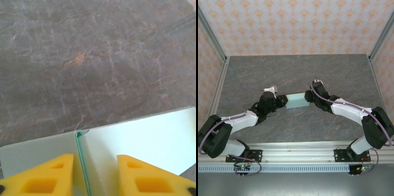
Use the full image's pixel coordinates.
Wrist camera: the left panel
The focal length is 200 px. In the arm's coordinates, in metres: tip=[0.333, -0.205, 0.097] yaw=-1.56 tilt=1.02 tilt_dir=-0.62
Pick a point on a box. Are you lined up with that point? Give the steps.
Box: pixel (144, 137)
Spot straight below the gripper: (94, 165)
Gap right in the picture ≈ 0.035 m
Gap up in the picture ≈ 0.014 m
Picture right, in the arm's axes = (cos(yaw), sin(yaw)) = (cos(-1.56), sin(-1.56)) = (0.011, -1.000)
Picture up, in the arm's axes = (-sin(yaw), cos(yaw)) = (1.000, 0.011)
Move = gap right × picture right + gap up × picture up = 0.035 × (0.011, -1.000) + 0.014 × (1.000, 0.011) = (0.014, -0.035) m
New position = tip + move = (0.333, -0.205) + (0.014, -0.035) = (0.347, -0.240) m
Length of the move = √(0.014² + (-0.035)²) = 0.038 m
Lined up (within 0.02 m)? 0.038 ≥ 0.02, so no
